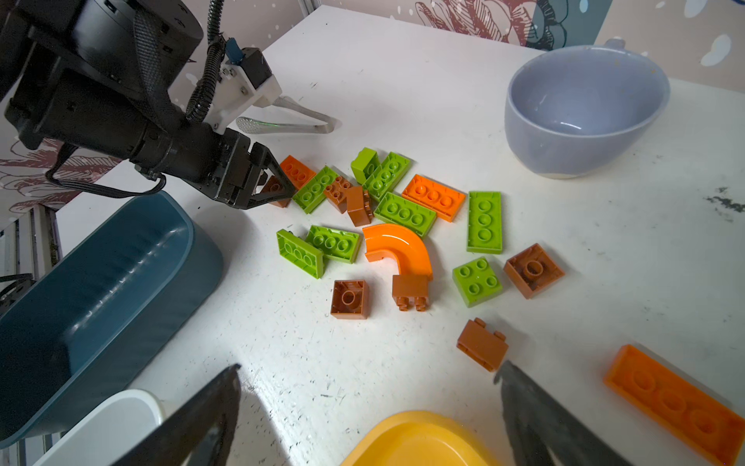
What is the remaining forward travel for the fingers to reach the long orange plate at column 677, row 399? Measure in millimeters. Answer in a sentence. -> Counting only the direction the gripper points, the long orange plate at column 677, row 399 is ahead of the jaw tips by 43 mm.
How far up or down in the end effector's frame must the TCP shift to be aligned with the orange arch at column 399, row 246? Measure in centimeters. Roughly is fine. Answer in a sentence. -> The up/down offset of the orange arch at column 399, row 246 from the tool axis, in the tool frame, is 5 cm down.
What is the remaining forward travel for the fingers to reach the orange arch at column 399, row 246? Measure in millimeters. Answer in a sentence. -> Counting only the direction the gripper points, the orange arch at column 399, row 246 is ahead of the jaw tips by 177 mm.
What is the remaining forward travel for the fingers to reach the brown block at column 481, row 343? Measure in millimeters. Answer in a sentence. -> Counting only the direction the gripper points, the brown block at column 481, row 343 is ahead of the jaw tips by 78 mm.
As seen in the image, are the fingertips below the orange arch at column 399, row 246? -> Yes.
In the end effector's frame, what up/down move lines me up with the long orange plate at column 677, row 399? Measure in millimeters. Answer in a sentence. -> The TCP, moving up or down in the tool frame to center on the long orange plate at column 677, row 399, needs to go 85 mm down.
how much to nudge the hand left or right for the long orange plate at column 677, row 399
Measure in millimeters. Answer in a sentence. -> To be in line with the long orange plate at column 677, row 399, the fingertips should slide 204 mm to the right.
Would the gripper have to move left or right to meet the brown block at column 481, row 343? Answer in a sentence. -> Relative to my fingers, the brown block at column 481, row 343 is on my right.
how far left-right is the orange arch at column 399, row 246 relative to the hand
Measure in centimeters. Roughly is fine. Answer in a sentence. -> The sideways correction needed to align the end effector with the orange arch at column 399, row 246 is 3 cm to the right.
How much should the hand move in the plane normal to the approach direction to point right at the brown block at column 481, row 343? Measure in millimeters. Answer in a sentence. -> The sideways and vertical offset from the gripper's axis to the brown block at column 481, row 343 is 85 mm to the right and 74 mm down.
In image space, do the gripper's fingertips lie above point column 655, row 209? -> No.
